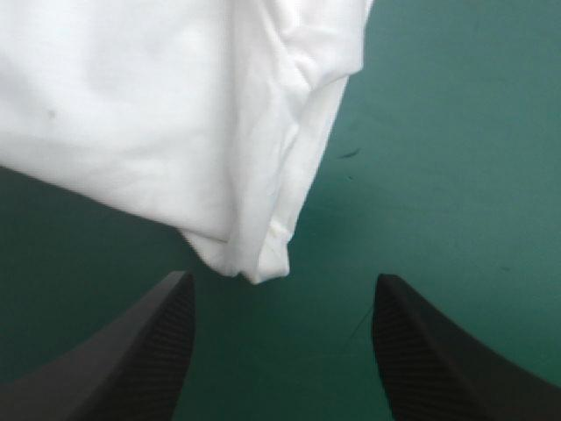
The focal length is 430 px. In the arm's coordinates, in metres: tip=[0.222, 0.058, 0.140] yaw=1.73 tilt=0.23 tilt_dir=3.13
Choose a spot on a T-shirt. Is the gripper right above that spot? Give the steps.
T-shirt: pixel (184, 113)
Spot straight below the gripper: (277, 252)
Offset right in the picture ≈ -0.037 m
Offset up in the picture ≈ 0.055 m
Picture right, in the arm's axes = (cos(yaw), sin(yaw)) = (cos(1.73), sin(1.73)) = (-0.159, 0.987)
Picture up, in the arm's axes = (-sin(yaw), cos(yaw)) = (-0.987, -0.159)
Move = offset right × picture right + offset up × picture up = -0.037 × (-0.159, 0.987) + 0.055 × (-0.987, -0.159) = (-0.048, -0.045) m
Target = tip + move = (0.222, 0.058) + (-0.048, -0.045) = (0.174, 0.013) m
Distance to move = √((-0.048)² + (-0.045)²) = 0.066 m
Lined up (within 0.02 m)? 0.066 ≥ 0.02, so no
